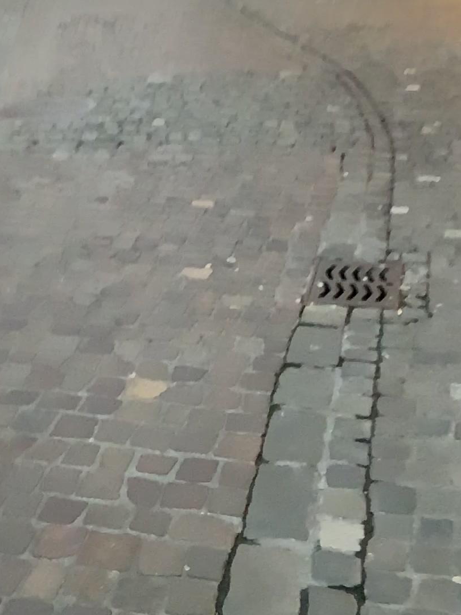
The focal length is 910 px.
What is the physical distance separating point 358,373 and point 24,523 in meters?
1.08

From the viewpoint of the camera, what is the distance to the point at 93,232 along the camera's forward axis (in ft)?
12.3

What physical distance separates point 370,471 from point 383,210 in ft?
6.41

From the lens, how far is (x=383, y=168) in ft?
14.6

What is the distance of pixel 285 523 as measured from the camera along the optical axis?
206 cm

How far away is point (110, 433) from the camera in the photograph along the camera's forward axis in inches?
93.5

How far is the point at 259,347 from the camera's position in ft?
9.22

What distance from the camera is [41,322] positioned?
2967mm

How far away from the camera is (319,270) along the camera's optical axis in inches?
133

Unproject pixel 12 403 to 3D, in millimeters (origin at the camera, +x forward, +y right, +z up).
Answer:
(2509, -598, -260)

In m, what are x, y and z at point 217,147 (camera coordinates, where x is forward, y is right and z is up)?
(4.72, -0.07, 0.84)

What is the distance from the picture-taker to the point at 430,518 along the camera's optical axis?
2.06 m

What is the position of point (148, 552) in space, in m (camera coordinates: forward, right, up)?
(1.96, -0.17, -0.51)

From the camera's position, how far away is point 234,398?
2.53 metres
